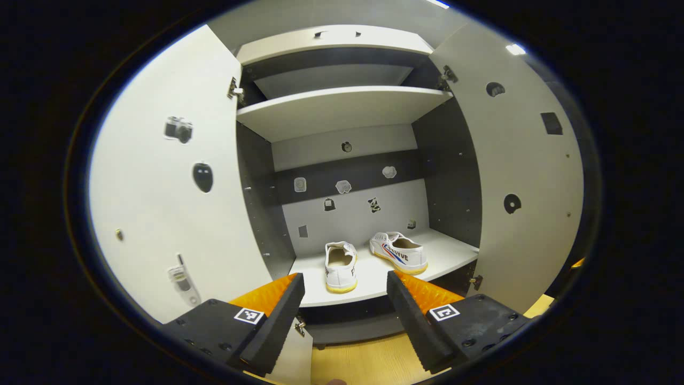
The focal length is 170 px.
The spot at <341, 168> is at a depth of 521 millimeters.
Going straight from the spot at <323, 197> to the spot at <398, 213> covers 252 millimeters.
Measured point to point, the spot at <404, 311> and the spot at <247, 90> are 485 millimeters apart.
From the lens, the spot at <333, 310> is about 427 millimeters away.
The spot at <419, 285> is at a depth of 106 millimeters.
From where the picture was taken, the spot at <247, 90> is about 279 millimeters away.
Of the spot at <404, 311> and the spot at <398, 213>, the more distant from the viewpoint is the spot at <398, 213>.
